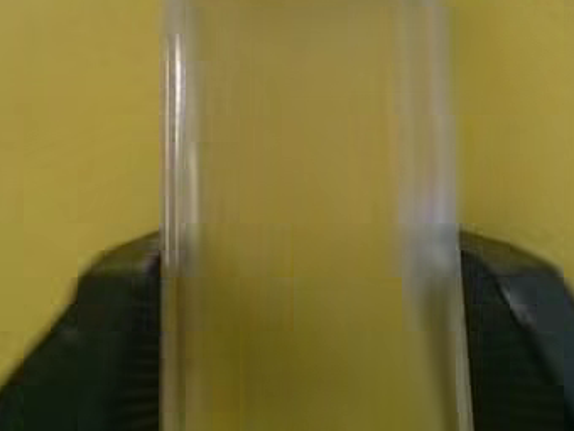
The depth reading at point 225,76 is 9.9 centimetres.
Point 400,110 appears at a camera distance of 9.7 centimetres.
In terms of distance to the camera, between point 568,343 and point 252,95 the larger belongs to point 252,95.
